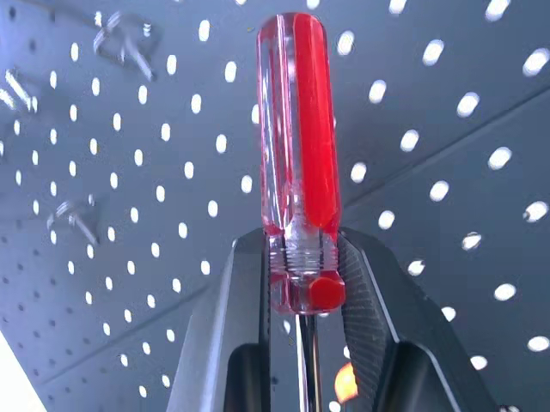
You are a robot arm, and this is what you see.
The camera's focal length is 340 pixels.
> Which of these two is further from the camera: the point at [398, 66], the point at [302, 249]?
the point at [398, 66]
> Is the point at [268, 226] nearer to the camera than the point at [86, 196], or the other way round?
the point at [268, 226]
> Say how far the point at [386, 110] is from the point at [86, 196]. Round it.
17cm
> The point at [386, 110] — depth? Round it.
13cm
> Tell me if the point at [97, 279] is nearer to the camera than 9.5cm.
nope
> I'd like the distance from the camera to the point at [136, 239]. Round it.
19cm
